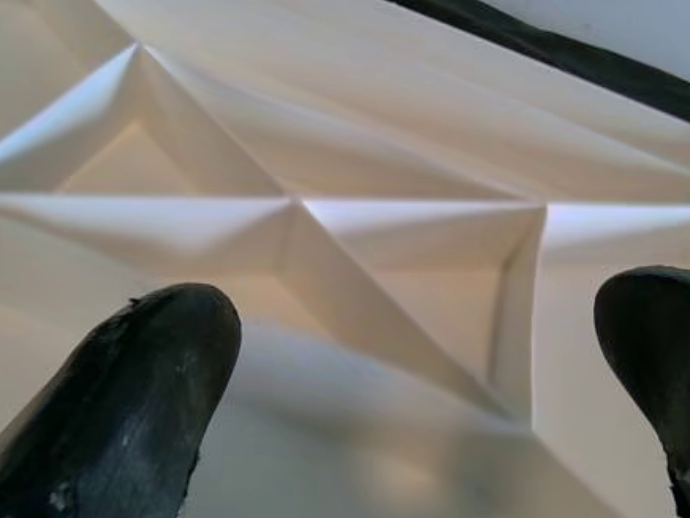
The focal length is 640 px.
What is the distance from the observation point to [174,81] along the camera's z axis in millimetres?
228

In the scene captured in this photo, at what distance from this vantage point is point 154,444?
0.072 meters

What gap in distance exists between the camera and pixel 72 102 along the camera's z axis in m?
0.211

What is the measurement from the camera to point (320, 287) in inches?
7.25

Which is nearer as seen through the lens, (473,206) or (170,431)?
(170,431)

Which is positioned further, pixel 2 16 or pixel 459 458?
pixel 2 16

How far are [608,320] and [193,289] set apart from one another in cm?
6.5

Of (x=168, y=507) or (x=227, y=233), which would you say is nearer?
(x=168, y=507)

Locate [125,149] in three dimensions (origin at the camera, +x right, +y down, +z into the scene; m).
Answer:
(-0.072, -0.036, 0.213)

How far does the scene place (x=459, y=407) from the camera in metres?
0.162

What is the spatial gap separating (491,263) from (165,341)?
0.148 metres

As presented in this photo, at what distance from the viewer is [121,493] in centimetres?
6.7

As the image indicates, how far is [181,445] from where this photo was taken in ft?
0.257

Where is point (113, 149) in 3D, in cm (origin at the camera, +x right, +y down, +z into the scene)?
(-7.5, -3.6, 21.1)

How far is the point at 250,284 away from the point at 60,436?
0.394 feet

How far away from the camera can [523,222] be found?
8.29 inches

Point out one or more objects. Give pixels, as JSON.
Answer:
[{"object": "moulded ribs", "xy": [344, 222]}]
